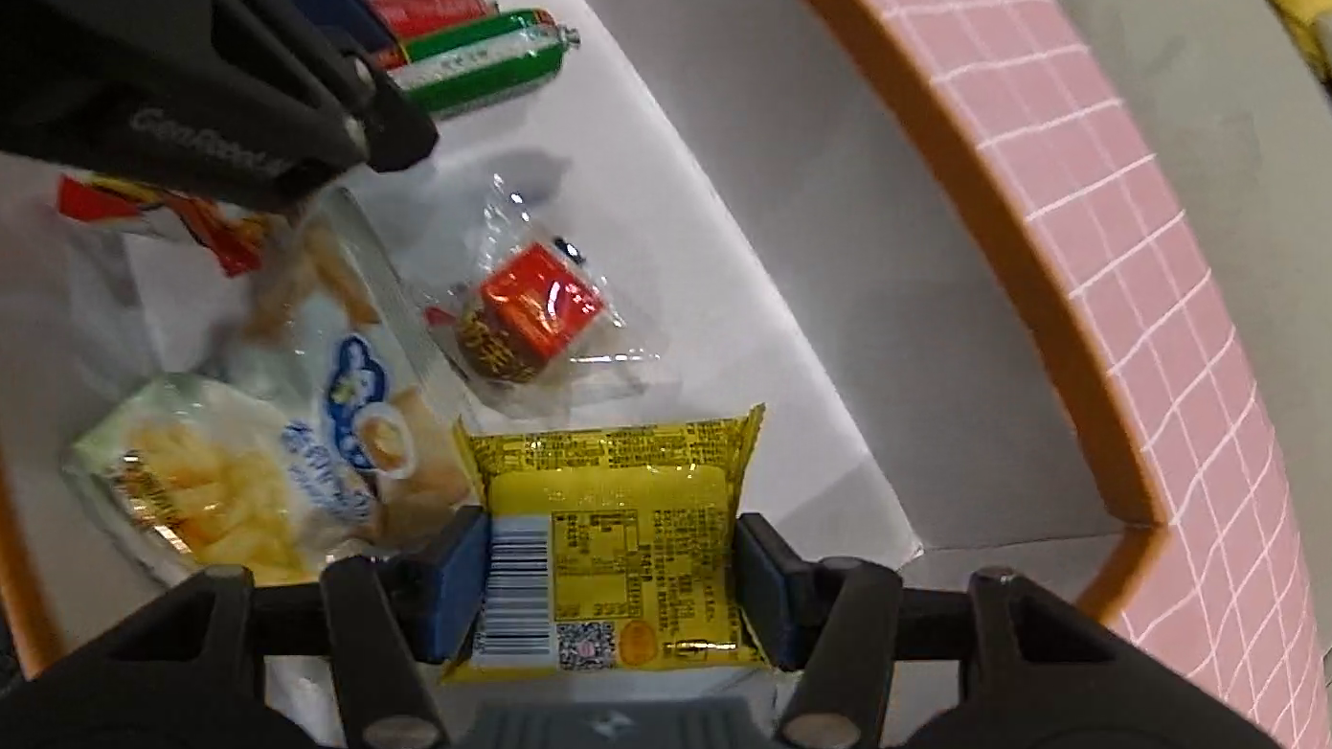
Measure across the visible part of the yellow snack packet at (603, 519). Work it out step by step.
Physical span ~ 4.8 cm
Opposite edges: (598, 430), (612, 667)
Span in the image = sqrt((612 - 598)**2 + (667 - 430)**2) = 237 px
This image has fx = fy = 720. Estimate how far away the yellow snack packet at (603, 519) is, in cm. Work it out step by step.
Depth = focal length * physical span / span in the image = 720 * 4.8 / 237 = 14.6 cm
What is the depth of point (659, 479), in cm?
14.2
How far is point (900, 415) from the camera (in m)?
0.208
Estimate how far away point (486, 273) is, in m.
0.235
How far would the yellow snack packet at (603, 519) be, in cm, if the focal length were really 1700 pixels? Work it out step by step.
Depth = focal length * physical span / span in the image = 1700 * 4.8 / 237 = 34.4 cm
